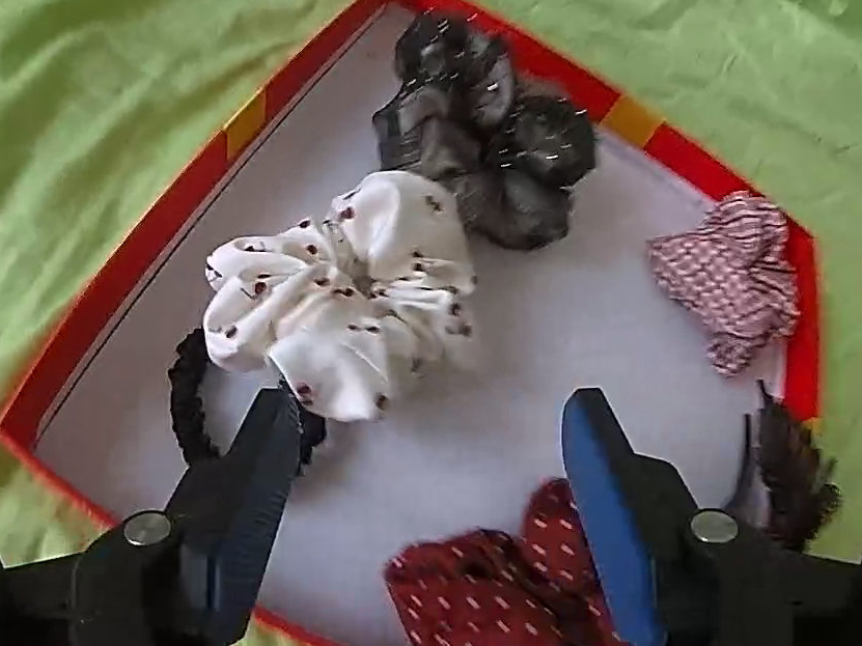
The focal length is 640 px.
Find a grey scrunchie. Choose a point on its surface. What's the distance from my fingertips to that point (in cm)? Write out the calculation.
Where the fingertips would meet: pixel (433, 405), depth ~ 13.1 cm
Grey scrunchie: pixel (491, 148), depth ~ 22.7 cm
Ahead = object depth - fingertip depth = 22.7 - 13.1 = 9.6 cm
Right of the fingertips ~ 2.1 cm
Down from the fingertips ~ -6.7 cm
Straight-line distance = sqrt(ahead**2 + right**2 + down**2) = sqrt(9.6**2 + 2.1**2 + (-6.7)**2) = 11.9 cm
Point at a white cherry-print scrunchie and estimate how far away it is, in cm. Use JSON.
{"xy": [345, 304], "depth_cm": 16.9}
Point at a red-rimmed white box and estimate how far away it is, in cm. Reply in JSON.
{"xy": [128, 262], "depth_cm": 18.3}
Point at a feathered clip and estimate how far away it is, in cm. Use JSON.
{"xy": [791, 470], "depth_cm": 20.0}
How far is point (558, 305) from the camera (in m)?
0.247
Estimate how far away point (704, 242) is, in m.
0.260
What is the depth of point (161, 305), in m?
0.196
